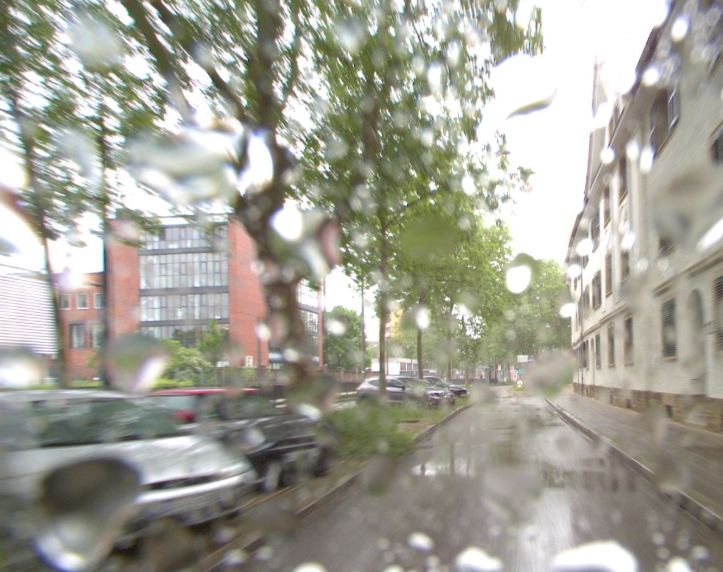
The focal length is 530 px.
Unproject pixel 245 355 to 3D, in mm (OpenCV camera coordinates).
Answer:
(-10850, 7110, 57373)

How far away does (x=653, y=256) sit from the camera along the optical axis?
14702 millimetres

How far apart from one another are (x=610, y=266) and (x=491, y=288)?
1034 centimetres

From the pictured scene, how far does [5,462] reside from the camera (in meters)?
5.57

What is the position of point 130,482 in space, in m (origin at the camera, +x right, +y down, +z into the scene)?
(-1.92, 1.70, 5.05)

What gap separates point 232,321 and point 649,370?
4698 centimetres

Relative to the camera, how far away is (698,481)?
5733mm

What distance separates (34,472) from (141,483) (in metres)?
0.88

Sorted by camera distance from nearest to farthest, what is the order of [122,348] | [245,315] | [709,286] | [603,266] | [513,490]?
1. [513,490]
2. [709,286]
3. [603,266]
4. [122,348]
5. [245,315]

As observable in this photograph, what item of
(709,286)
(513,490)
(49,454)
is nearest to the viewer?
(49,454)

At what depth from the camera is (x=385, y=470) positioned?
9691 mm

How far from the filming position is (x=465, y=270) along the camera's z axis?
2862cm

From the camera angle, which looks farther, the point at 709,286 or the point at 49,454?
the point at 709,286

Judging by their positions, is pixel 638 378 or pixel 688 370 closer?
pixel 688 370

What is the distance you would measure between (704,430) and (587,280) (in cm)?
1903

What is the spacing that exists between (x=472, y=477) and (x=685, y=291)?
25.8ft

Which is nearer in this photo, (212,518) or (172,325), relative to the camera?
(212,518)

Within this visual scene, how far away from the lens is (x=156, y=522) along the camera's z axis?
4.86 metres

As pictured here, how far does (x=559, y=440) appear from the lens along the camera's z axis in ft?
37.0

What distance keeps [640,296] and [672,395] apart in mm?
3997

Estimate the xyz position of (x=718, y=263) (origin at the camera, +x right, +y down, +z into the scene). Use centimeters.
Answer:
(736, -61, 966)

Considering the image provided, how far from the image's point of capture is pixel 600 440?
1034 cm

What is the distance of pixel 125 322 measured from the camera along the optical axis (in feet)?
200
